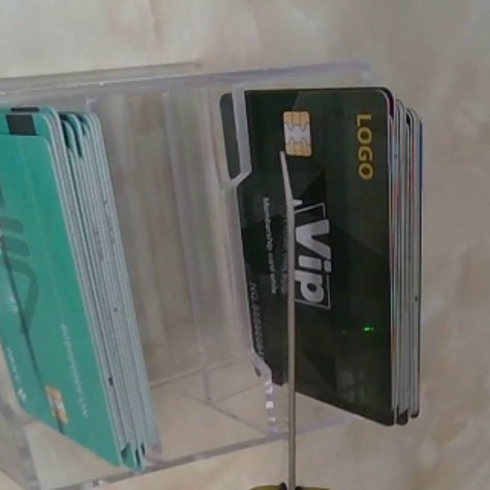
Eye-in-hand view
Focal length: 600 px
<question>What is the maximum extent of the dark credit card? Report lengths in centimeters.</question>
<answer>8.7 centimetres</answer>
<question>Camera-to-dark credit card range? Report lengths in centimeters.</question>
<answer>14.5 centimetres</answer>
